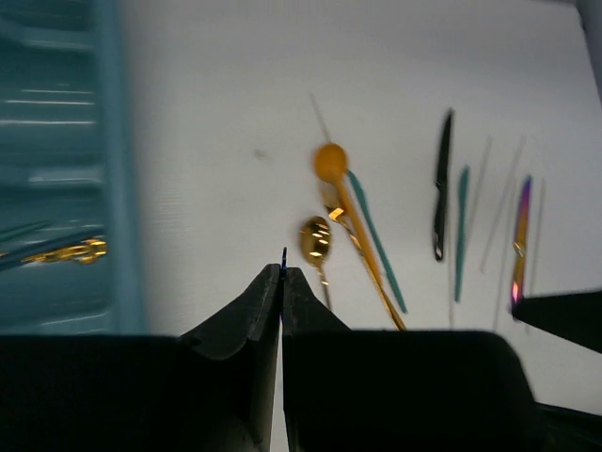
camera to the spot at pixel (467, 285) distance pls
47.3 cm
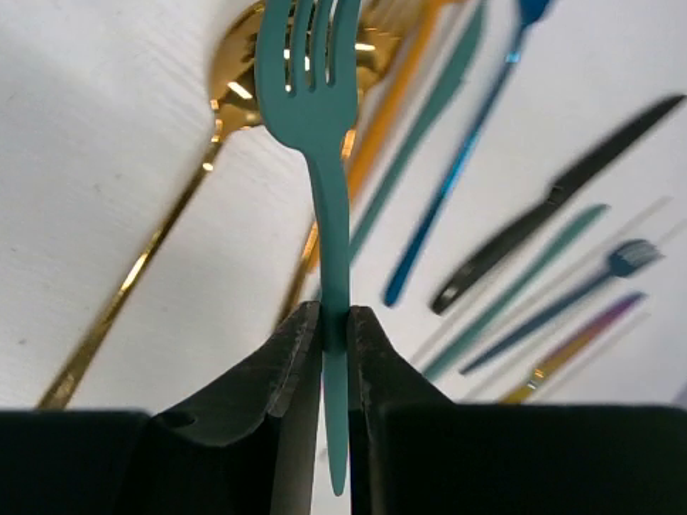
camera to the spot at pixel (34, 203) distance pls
19.2 cm
